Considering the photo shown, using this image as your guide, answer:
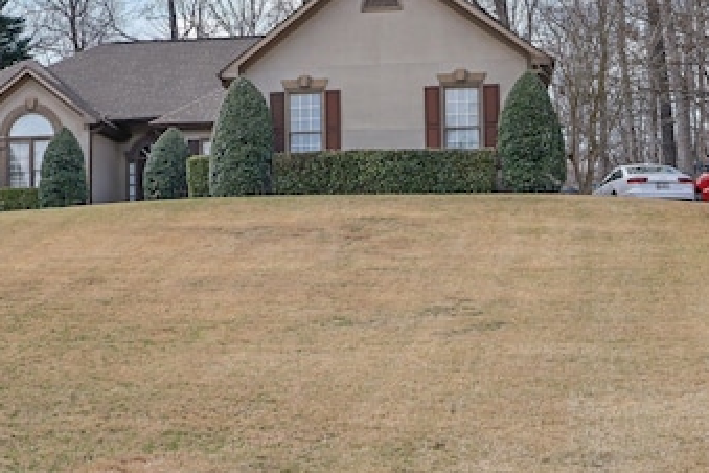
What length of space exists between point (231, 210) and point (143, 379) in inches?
405

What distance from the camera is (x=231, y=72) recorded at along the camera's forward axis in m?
25.0

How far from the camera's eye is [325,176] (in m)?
23.7

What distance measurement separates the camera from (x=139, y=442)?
320 inches

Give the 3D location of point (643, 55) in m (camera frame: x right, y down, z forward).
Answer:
(9.76, -6.16, 36.34)

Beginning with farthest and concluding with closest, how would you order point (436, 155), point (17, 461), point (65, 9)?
point (65, 9) → point (436, 155) → point (17, 461)

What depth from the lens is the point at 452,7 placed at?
2466 cm

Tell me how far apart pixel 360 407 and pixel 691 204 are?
13.0 meters

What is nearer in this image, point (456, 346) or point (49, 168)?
point (456, 346)

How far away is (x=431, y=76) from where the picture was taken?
2463cm

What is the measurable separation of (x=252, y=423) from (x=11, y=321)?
200 inches

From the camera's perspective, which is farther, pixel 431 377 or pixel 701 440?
pixel 431 377

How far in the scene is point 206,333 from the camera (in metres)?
11.7

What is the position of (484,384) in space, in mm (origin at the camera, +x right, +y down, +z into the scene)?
(1174, 1347, 9671)

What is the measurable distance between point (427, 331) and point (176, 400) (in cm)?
345

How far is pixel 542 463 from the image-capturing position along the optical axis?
7558mm

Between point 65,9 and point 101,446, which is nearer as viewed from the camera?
point 101,446

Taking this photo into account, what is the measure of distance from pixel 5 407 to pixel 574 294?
7.21 meters

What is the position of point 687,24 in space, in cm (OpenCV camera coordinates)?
(1016, -653, 3292)

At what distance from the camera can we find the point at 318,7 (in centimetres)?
2463

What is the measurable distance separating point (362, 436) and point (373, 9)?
17.9 metres

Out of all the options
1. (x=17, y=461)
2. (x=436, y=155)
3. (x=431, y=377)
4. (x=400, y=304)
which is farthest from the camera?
(x=436, y=155)

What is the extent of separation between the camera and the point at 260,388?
9609 mm
